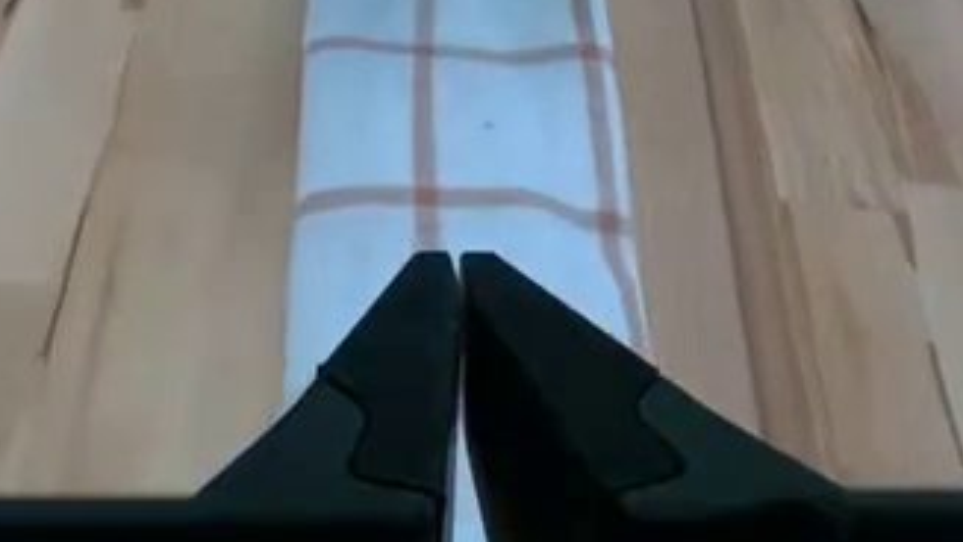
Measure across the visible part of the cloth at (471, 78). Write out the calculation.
Real span: about 11.1 cm
Opposite edges: (305, 90), (613, 68)
Apparent span = sqrt((613 - 305)^2 + (90 - 68)^2) = 309 px
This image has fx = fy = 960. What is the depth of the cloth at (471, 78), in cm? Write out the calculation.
Distance from the camera = focal length * real span / apparent span = 960 * 11.1 / 309 = 34.5 cm
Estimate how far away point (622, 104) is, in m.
0.336
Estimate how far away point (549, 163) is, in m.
0.316
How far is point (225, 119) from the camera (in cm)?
32.0
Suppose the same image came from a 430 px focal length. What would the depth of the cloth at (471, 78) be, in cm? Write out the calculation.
Distance from the camera = focal length * real span / apparent span = 430 * 11.1 / 309 = 15.4 cm
